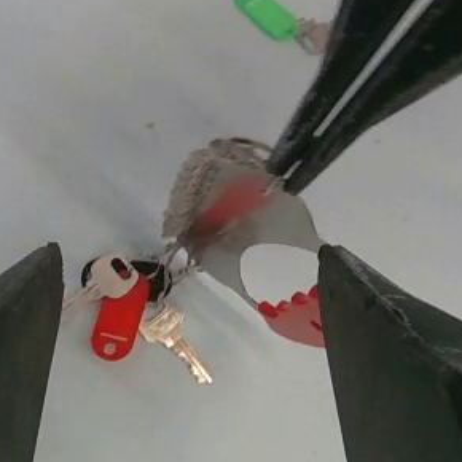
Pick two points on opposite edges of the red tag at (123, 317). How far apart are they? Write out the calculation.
Real size ≈ 2.1 cm
Opposite edges: (100, 309), (139, 323)
Size in pixels = √((139 - 100)² + (323 - 309)²) = 41 px
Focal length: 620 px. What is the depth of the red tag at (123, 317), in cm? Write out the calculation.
Distance = focal length · real size / size in pixels = 620 · 2.1 / 41 = 31.8 cm
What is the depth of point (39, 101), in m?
0.370
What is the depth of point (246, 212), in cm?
20.3
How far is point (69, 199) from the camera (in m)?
0.350
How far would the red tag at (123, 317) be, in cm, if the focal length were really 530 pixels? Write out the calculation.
Distance = focal length · real size / size in pixels = 530 · 2.1 / 41 = 27.1 cm
